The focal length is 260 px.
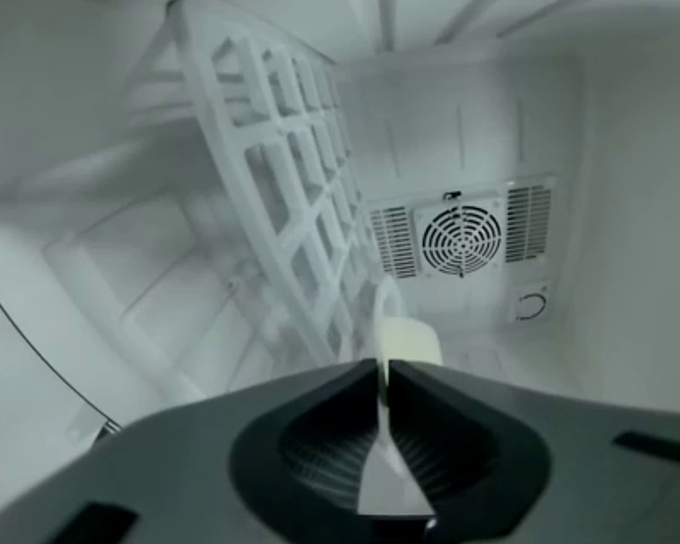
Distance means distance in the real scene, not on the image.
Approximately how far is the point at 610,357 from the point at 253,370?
39.0 centimetres

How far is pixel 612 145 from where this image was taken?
12.0cm

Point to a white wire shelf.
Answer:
(275, 193)

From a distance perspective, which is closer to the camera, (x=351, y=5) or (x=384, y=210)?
(x=351, y=5)

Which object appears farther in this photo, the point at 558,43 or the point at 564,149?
the point at 564,149

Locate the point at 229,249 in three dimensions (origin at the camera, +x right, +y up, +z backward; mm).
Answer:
(-124, 23, -284)

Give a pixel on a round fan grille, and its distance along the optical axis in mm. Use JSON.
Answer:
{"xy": [464, 237], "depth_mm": 227}

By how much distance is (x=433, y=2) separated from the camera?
59 millimetres

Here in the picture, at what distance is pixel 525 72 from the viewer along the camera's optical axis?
0.134m

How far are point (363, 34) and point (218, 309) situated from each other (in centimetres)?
26.8

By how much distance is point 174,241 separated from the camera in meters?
0.220

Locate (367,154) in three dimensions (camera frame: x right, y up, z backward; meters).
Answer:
(0.022, 0.102, -0.207)

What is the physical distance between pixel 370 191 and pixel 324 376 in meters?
0.177

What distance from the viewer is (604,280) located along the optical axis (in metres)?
0.173

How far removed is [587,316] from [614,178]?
0.157 meters

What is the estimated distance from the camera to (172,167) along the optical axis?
0.211m

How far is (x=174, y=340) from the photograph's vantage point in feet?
0.695

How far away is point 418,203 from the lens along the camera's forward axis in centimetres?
22.7

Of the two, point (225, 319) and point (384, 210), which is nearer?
point (384, 210)

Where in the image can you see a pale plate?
(406, 347)
